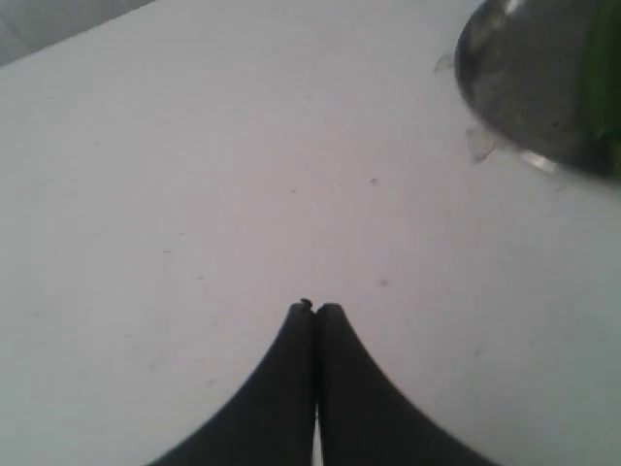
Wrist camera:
How far does point (331, 296) lie from the point of view of this shot (cm)?
Answer: Around 24.7 centimetres
Find out if point (604, 133) is farther than 10 centimetres from the camera
True or false?
Answer: True
Point (230, 106) further away than point (82, 274)? True or false?
Answer: True
Which is at less depth: point (115, 92) or point (62, 230)?
Answer: Point (62, 230)
Estimate how far from the lens point (509, 46) is. Give it in cm.
Answer: Around 33.5 centimetres
Could you work out the distance between point (509, 46) and point (331, 296) (cm)?
Answer: Around 22.2 centimetres
